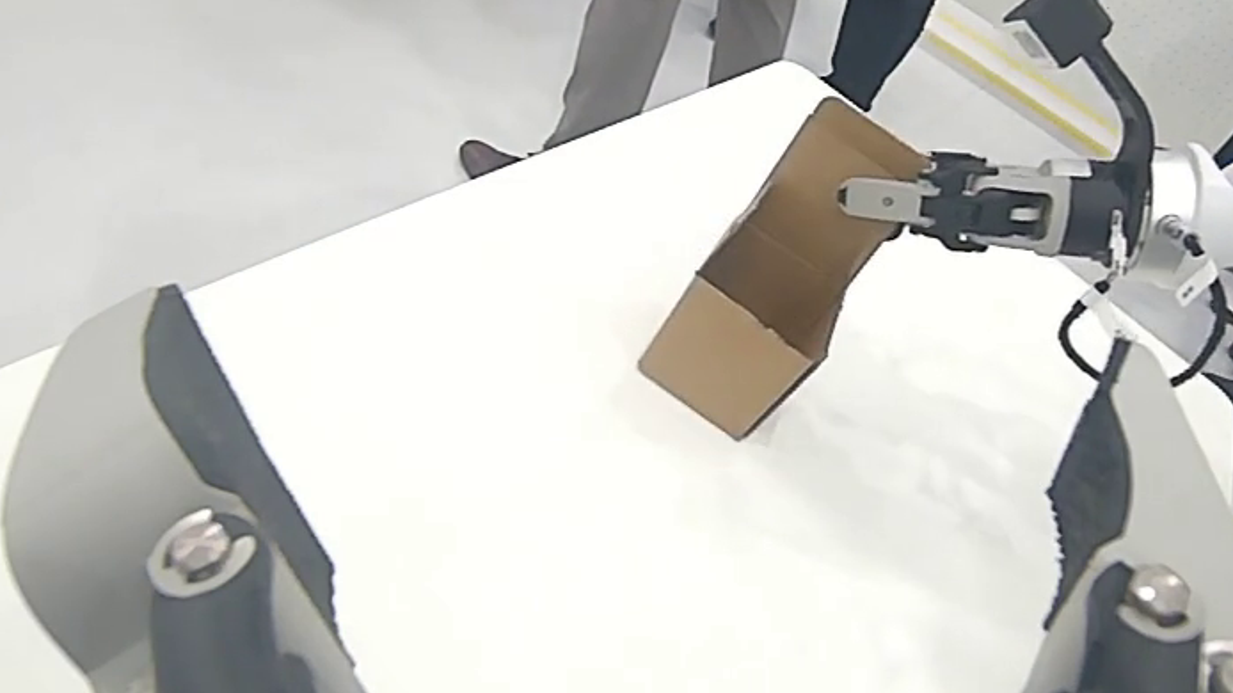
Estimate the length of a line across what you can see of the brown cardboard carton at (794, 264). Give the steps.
True size ≈ 19.6 cm
Opposite edges: (696, 412), (883, 131)
Size in the image = sqrt((883 - 696)^2 + (412 - 131)^2) = 338 px
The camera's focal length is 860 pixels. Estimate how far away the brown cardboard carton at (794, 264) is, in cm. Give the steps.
Depth = focal length * true size / size in the image = 860 * 19.6 / 338 = 49.9 cm
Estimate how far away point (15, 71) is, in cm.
131.1
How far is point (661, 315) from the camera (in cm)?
56.9
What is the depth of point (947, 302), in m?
0.740
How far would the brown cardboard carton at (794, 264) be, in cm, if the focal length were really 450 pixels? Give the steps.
Depth = focal length * true size / size in the image = 450 * 19.6 / 338 = 26.1 cm
